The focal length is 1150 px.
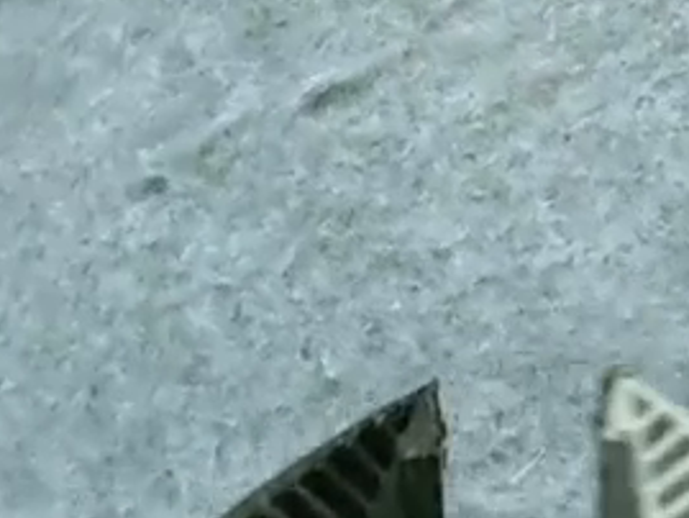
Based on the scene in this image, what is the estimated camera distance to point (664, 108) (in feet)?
0.519

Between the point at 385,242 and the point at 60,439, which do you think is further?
the point at 60,439

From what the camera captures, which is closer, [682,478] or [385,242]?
[682,478]

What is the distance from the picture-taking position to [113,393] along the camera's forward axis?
0.632 feet

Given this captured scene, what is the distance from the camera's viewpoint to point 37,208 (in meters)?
0.209

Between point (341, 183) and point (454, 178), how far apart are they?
1.9cm

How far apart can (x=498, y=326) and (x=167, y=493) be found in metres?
0.059

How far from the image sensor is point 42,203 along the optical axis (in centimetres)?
20.9

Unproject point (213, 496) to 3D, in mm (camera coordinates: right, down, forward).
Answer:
(-19, 36, 180)

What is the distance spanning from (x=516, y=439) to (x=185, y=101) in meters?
0.083

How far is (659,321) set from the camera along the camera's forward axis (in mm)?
152

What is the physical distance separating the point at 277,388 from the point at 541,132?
56 millimetres

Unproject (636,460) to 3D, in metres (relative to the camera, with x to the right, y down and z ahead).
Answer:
(0.028, 0.020, 0.110)

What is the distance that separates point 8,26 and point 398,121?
0.085 meters

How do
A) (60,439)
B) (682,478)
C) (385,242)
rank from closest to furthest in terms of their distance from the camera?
1. (682,478)
2. (385,242)
3. (60,439)

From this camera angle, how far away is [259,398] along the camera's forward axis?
180 mm

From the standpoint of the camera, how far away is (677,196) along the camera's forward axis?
155mm

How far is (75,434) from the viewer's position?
0.194 meters

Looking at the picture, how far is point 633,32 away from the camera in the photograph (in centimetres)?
16.3

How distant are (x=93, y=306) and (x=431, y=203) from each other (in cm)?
6.2

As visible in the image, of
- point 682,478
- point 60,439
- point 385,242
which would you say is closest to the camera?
point 682,478

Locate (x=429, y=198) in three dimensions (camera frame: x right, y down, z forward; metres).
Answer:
(0.013, -0.009, 0.173)
